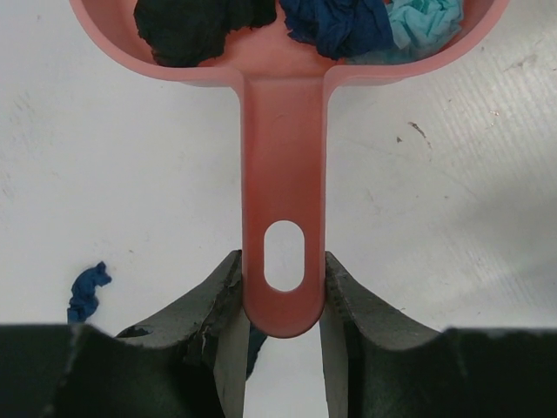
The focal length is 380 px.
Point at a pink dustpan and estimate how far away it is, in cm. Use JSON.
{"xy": [278, 167], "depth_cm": 11.4}
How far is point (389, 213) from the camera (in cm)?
32.5
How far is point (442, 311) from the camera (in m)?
0.330
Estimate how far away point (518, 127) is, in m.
0.280
